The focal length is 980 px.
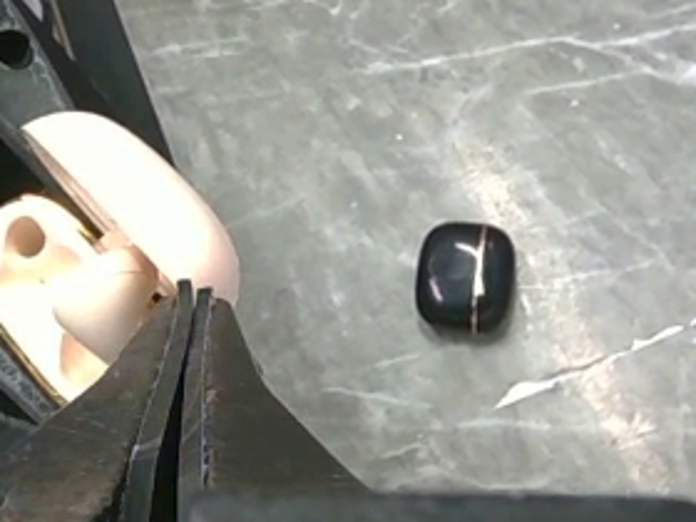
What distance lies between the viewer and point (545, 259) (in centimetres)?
48.3

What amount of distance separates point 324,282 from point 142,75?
0.592ft

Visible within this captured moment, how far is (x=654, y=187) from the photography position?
19.11 inches

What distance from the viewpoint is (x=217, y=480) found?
8.0cm

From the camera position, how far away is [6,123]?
186 mm

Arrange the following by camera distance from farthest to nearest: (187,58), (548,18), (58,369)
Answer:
(187,58) > (548,18) > (58,369)

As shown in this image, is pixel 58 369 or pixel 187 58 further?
pixel 187 58

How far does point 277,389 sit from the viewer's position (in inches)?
19.02

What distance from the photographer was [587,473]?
17.44 inches

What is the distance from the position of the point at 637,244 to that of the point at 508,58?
12.3cm

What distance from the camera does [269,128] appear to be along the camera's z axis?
0.540 m

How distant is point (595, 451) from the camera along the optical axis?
1.462 feet

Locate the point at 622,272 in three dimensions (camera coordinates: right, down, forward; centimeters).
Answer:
(12.6, 0.4, 47.3)

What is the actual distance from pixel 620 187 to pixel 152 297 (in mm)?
372

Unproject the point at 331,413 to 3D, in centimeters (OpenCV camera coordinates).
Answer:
(-0.9, 7.2, 47.3)

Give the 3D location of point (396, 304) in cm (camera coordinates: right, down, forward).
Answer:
(2.2, 2.1, 48.8)

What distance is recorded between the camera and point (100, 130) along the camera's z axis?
0.539 feet

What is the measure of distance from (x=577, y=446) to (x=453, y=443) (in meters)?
0.054

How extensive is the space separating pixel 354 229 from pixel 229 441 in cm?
41.9

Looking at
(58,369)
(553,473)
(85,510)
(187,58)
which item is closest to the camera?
(85,510)

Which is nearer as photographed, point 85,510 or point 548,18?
point 85,510
